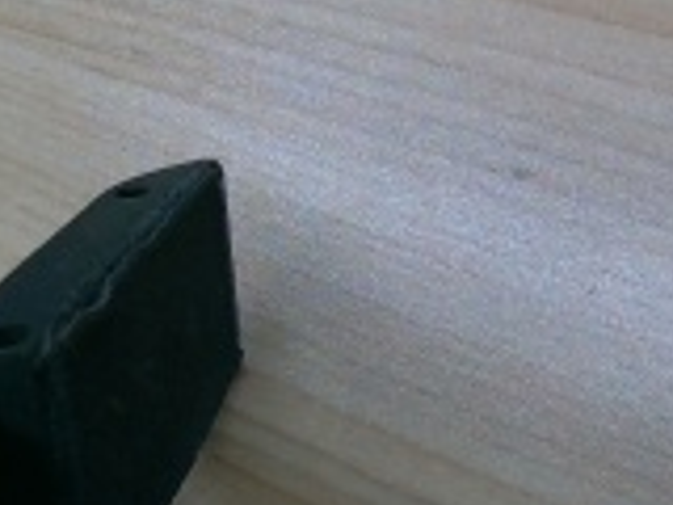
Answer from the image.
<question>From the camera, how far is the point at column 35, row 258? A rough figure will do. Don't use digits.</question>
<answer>Seventy-five millimetres</answer>
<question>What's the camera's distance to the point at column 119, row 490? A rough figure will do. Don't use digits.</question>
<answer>Seventy-three millimetres</answer>
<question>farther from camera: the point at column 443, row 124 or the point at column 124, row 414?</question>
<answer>The point at column 443, row 124</answer>
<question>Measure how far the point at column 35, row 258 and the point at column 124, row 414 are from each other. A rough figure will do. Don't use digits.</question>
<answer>Fourteen millimetres</answer>
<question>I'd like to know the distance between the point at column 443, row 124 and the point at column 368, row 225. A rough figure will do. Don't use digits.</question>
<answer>Sixteen millimetres</answer>
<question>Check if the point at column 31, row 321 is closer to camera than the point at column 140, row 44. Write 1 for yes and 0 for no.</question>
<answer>1</answer>
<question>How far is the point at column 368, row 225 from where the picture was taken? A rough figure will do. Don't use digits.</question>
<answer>One hundred eleven millimetres</answer>
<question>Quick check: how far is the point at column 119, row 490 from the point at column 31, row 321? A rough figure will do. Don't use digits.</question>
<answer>Fifteen millimetres</answer>
